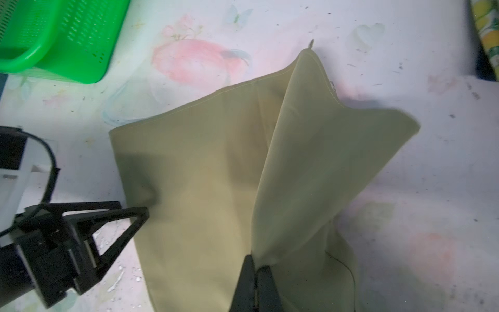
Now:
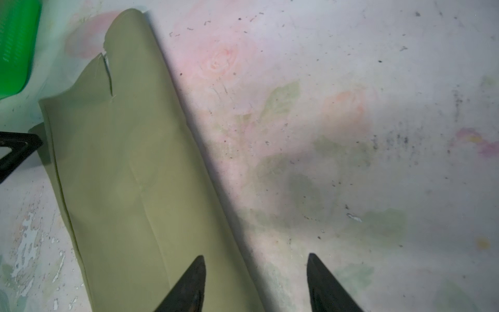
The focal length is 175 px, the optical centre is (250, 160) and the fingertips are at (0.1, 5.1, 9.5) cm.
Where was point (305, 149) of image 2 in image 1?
[386, 271]
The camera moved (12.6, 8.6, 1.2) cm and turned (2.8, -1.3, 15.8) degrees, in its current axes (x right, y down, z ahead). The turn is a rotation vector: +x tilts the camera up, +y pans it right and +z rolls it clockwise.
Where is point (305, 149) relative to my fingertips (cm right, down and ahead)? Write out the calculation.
Same point in image 1: (386, 271)
Lens distortion: small
Without the rotation = (386, 271) rotated by (-2.8, 1.3, -15.8) degrees = (424, 241)
Disparity in x = 424 − 305 = 119 px
Pixels from centre = 424 − 250 = 174 px
Depth = (focal length × move right − pixels from centre × move ahead) / disparity = (175 × 12.6 − 174 × 1.2) / 119 = (2205 − 208.8) / 119 = 1996.2 / 119 = 16.8 cm
Right of the camera ≈ 5.1 cm
Down from the camera ≈ -0.9 cm
Offset = (right, down, depth) − fingertips = (5.1, -0.9, 16.8) − (0.1, 5.1, 9.5) = (5.0, -6.0, 7.3) cm
If I closed now, would that point be between the fingertips? no
